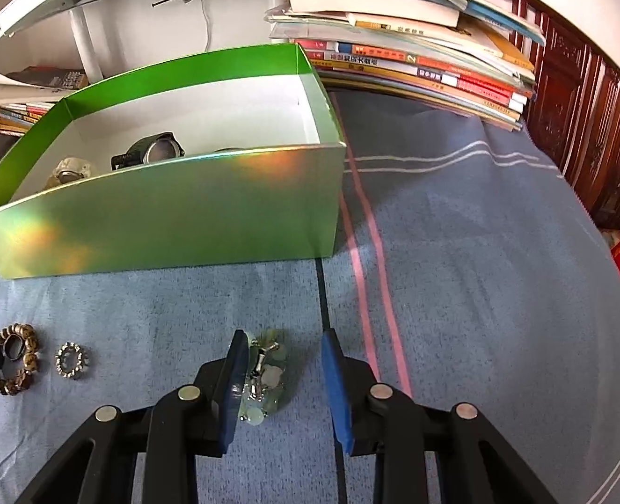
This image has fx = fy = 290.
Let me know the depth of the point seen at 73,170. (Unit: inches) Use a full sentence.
The picture puts the point seen at 73,170 at a depth of 6.5 inches.
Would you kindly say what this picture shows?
The picture shows a gripper above a cloth-covered surface with small pieces of jewellery, an open box and stacks of books.
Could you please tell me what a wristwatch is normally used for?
A wristwatch is normally used for telling the time.
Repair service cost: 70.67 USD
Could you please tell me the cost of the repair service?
The repair service costs 70.67 USD.
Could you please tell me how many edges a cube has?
Twelve edges.
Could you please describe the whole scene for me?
A shiny green open box with a white interior sits on a blue cloth with pink, white and black stripes, and it holds a dark watch and another small item. In front of it are two small ring-shaped pieces of jewellery and a small pale green object with silvery parts, near the dark jaws of a gripper. Stacks of books and papers and some carved dark reddish wood can be seen in the background.
